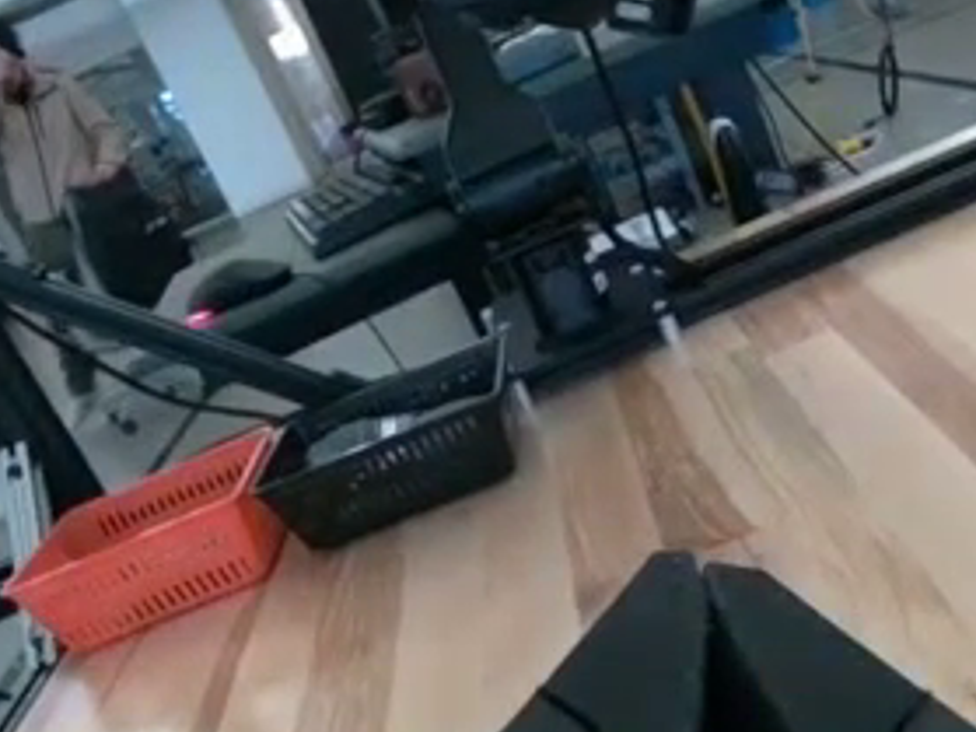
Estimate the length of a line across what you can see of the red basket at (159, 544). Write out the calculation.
Physical size ≈ 14.7 cm
Opposite edges: (24, 608), (261, 504)
Size in pixels = √((261 − 24)² + (608 − 504)²) = 259 px
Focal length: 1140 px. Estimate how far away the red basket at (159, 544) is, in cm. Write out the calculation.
Depth = focal length × physical size / size in pixels = 1140 × 14.7 / 259 = 64.7 cm
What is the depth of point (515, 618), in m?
0.50
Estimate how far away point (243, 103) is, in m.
4.55
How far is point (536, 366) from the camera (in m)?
0.75
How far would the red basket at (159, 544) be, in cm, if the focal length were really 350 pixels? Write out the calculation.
Depth = focal length × physical size / size in pixels = 350 × 14.7 / 259 = 19.9 cm
